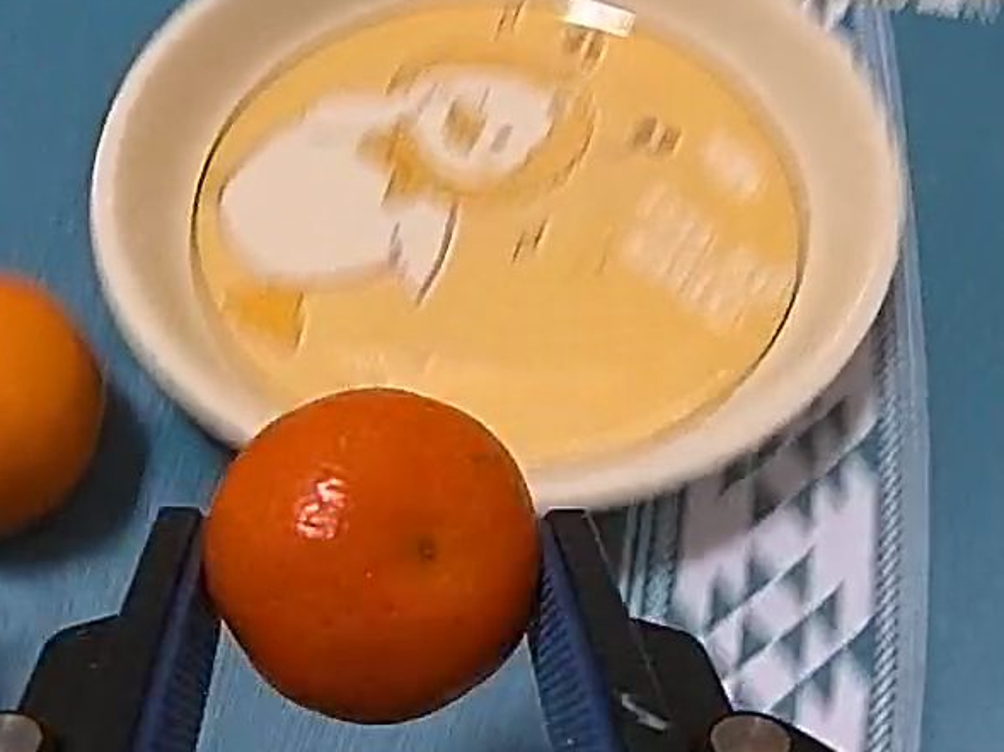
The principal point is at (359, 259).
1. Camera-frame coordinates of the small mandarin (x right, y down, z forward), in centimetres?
(0.1, 2.7, 10.0)
